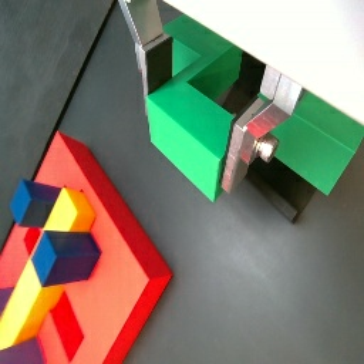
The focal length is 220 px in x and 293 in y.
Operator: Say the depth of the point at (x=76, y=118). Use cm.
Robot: 40.7
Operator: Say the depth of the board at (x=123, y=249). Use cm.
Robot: 24.5
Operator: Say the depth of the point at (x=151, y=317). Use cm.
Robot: 27.8
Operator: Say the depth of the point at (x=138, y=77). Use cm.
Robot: 34.6
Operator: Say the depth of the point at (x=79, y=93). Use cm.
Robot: 41.4
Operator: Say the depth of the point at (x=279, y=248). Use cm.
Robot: 22.2
